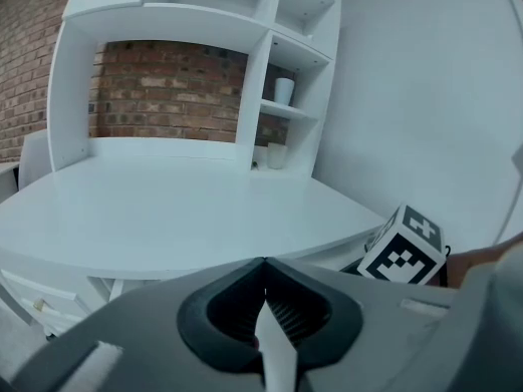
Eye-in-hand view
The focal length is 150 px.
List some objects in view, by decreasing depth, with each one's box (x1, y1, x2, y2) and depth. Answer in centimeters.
1. white cup: [267, 143, 287, 169]; 58.9 cm
2. white cup: [275, 78, 295, 105]; 54.2 cm

